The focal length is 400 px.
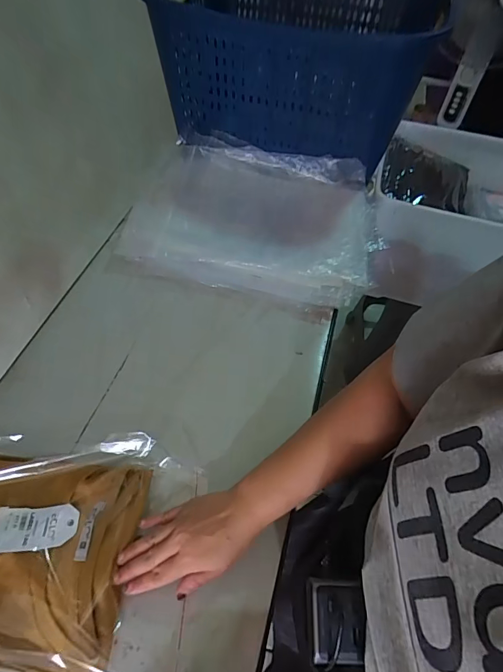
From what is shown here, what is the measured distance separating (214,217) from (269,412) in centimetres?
40.8

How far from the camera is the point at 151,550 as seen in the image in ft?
1.396

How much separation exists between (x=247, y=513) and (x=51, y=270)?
43.14 inches

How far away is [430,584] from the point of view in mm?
217

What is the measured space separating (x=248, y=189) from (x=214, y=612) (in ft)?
2.306

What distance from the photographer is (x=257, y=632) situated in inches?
16.74

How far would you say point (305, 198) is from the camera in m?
0.816

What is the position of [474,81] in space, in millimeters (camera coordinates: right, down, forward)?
(869, -991, 1540)

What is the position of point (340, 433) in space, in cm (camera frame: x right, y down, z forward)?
(9.1, 9.9, 40.4)

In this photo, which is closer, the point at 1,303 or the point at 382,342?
the point at 1,303

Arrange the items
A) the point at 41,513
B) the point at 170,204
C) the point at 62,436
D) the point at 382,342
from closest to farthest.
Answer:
the point at 41,513
the point at 62,436
the point at 170,204
the point at 382,342

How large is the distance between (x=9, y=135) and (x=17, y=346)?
594 mm

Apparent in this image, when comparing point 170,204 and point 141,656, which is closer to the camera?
point 141,656

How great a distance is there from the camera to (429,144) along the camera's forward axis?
103.9 centimetres

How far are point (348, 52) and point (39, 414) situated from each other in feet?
2.603

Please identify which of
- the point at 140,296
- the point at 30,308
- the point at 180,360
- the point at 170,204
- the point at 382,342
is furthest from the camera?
the point at 382,342

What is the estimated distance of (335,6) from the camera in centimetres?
111.2

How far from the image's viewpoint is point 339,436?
0.404 m

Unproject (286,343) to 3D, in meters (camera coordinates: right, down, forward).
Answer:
(0.058, 0.012, 0.647)

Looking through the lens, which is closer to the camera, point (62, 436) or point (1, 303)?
point (62, 436)

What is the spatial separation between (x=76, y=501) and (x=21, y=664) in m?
0.146

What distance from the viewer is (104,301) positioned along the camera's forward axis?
0.669 metres

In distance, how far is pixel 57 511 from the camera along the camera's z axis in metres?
0.448
